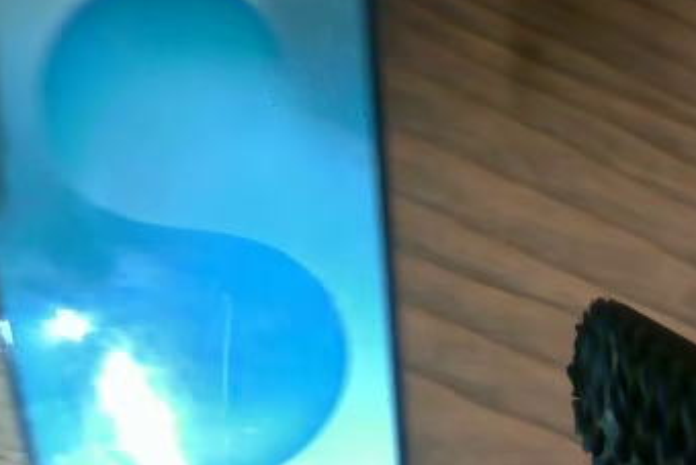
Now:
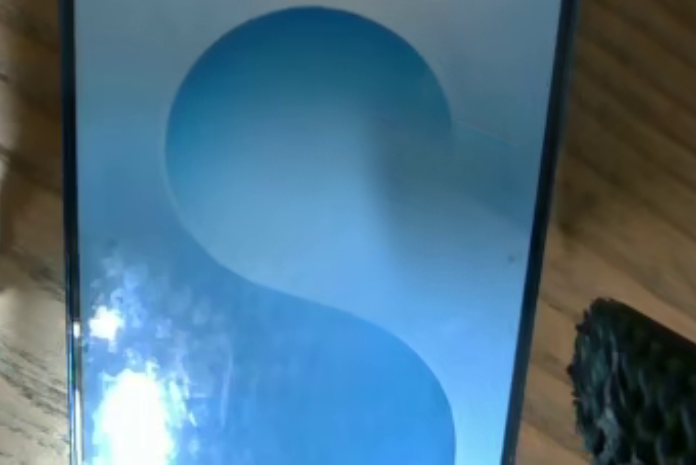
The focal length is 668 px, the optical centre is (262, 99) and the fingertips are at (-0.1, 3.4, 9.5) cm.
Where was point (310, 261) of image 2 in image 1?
[189, 196]
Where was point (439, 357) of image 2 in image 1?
[311, 257]
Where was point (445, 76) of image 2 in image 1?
[268, 17]
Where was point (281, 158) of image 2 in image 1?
[146, 111]
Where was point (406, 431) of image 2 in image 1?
[301, 331]
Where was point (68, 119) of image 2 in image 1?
out of view
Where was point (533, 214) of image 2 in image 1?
[367, 123]
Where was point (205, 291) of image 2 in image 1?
[106, 240]
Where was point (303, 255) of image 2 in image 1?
[183, 192]
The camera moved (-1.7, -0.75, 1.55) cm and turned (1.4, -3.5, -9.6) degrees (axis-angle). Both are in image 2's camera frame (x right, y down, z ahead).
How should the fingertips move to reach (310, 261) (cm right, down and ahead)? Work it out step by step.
Match in image 1: (189, 196)
Lens distortion: small
Corrected for the turn = (189, 196) rotated by (-1.4, 3.5, 9.6) degrees = (213, 202)
Shift in x = 213 - 310 = -97 px
Pixels from centre = 213 - 262 = -49 px
Depth = (focal length * move right - pixels from centre * move ahead) / shift = (668 * (-1.7) - (-49) * 1.55) / (-97) = (-1135.6 - (-75.95)) / (-97) = -1059.65 / (-97) = 10.9 cm
Right of the camera = (x - centre x) * depth / focal length = (310 - 262) * 10.9 / 668 = 0.8 cm
Down from the camera = (y - centre y) * depth / focal length = (261 - 99) * 10.9 / 668 = 2.6 cm
From the fingertips = (right, down, depth) - fingertips = (0.8, 2.6, 10.9) - (-0.1, 3.4, 9.5) = (0.9, -0.8, 1.4) cm
Is that point where the fingertips would close? no
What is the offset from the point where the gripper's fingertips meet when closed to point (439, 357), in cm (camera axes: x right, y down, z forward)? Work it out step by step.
Match in image 1: (311, 257)
Lens distortion: small
Corrected for the turn = (311, 257) rotated by (-1.4, 3.5, 9.6) degrees = (324, 285)
Shift in x = 324 - 439 = -115 px
Pixels from centre = 324 - 262 = 62 px
Depth = (focal length * move right - pixels from centre * move ahead) / shift = (668 * (-1.7) - 62 * 1.55) / (-115) = (-1135.6 - 96.1) / (-115) = -1231.7 / (-115) = 10.7 cm
Right of the camera = (x - centre x) * depth / focal length = (439 - 262) * 10.7 / 668 = 2.8 cm
Down from the camera = (y - centre y) * depth / focal length = (357 - 99) * 10.7 / 668 = 4.1 cm
From the fingertips = (right, down, depth) - fingertips = (2.8, 4.1, 10.7) - (-0.1, 3.4, 9.5) = (2.9, 0.7, 1.2) cm
Is that point where the fingertips would close? maybe
